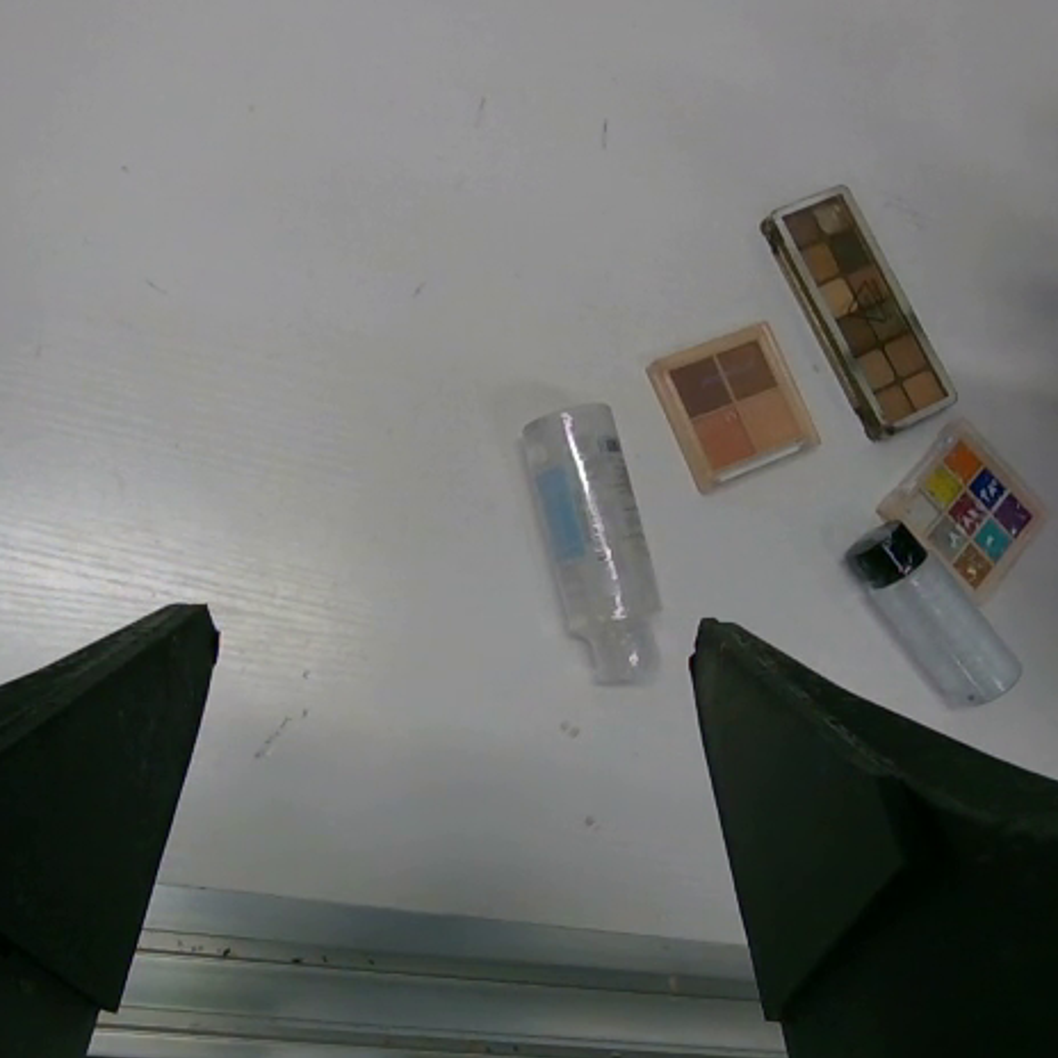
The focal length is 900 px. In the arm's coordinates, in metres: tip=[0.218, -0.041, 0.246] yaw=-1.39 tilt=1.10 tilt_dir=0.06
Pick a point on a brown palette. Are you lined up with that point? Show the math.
Brown palette: pixel (860, 313)
Where the gripper would land if it went straight down: (343, 681)
Gap right in the picture ≈ 0.255 m
Gap up in the picture ≈ 0.189 m
Picture right, in the arm's axes = (cos(yaw), sin(yaw)) = (cos(-1.39), sin(-1.39)) = (0.180, -0.984)
Picture up, in the arm's axes = (-sin(yaw), cos(yaw)) = (0.984, 0.180)
Move = gap right · picture right + gap up · picture up = 0.255 · (0.180, -0.984) + 0.189 · (0.984, 0.180) = (0.232, -0.217) m
Goal = tip + move = (0.218, -0.041) + (0.232, -0.217) = (0.450, -0.258) m
Distance to move = √(0.232² + (-0.217)²) = 0.318 m
Lined up (within 0.02 m)? 0.318 ≥ 0.02, so no
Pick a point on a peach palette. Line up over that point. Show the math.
Peach palette: pixel (735, 407)
Where the gripper would land if it went straight down: (343, 681)
Gap right in the picture ≈ 0.182 m
Gap up in the picture ≈ 0.132 m
Picture right, in the arm's axes = (cos(yaw), sin(yaw)) = (cos(-1.39), sin(-1.39)) = (0.180, -0.984)
Picture up, in the arm's axes = (-sin(yaw), cos(yaw)) = (0.984, 0.180)
Move = gap right · picture right + gap up · picture up = 0.182 · (0.180, -0.984) + 0.132 · (0.984, 0.180) = (0.163, -0.155) m
Goal = tip + move = (0.218, -0.041) + (0.163, -0.155) = (0.381, -0.196) m
Distance to move = √(0.163² + (-0.155)²) = 0.225 m
Already lined up (within 0.02 m)? 0.225 ≥ 0.02, so no
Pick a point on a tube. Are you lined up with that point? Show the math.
Tube: pixel (596, 536)
Where the gripper would land if it went straight down: (343, 681)
Gap right in the picture ≈ 0.100 m
Gap up in the picture ≈ 0.060 m
Picture right, in the arm's axes = (cos(yaw), sin(yaw)) = (cos(-1.39), sin(-1.39)) = (0.180, -0.984)
Picture up, in the arm's axes = (-sin(yaw), cos(yaw)) = (0.984, 0.180)
Move = gap right · picture right + gap up · picture up = 0.100 · (0.180, -0.984) + 0.060 · (0.984, 0.180) = (0.077, -0.088) m
Goal = tip + move = (0.218, -0.041) + (0.077, -0.088) = (0.295, -0.129) m
Distance to move = √(0.077² + (-0.088)²) = 0.117 m
Lined up (within 0.02 m)? 0.117 ≥ 0.02, so no
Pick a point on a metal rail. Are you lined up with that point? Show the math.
Metal rail: pixel (438, 1013)
Where the gripper would land if it went straight down: (343, 681)
Gap right in the picture ≈ 0.043 m
Gap up in the picture ≈ -0.136 m
Picture right, in the arm's axes = (cos(yaw), sin(yaw)) = (cos(-1.39), sin(-1.39)) = (0.180, -0.984)
Picture up, in the arm's axes = (-sin(yaw), cos(yaw)) = (0.984, 0.180)
Move = gap right · picture right + gap up · picture up = 0.043 · (0.180, -0.984) + (-0.136) · (0.984, 0.180) = (-0.126, -0.067) m
Goal = tip + move = (0.218, -0.041) + (-0.126, -0.067) = (0.092, -0.108) m
Distance to move = √((-0.126)² + (-0.067)²) = 0.143 m
Lined up (within 0.02 m)? 0.143 ≥ 0.02, so no
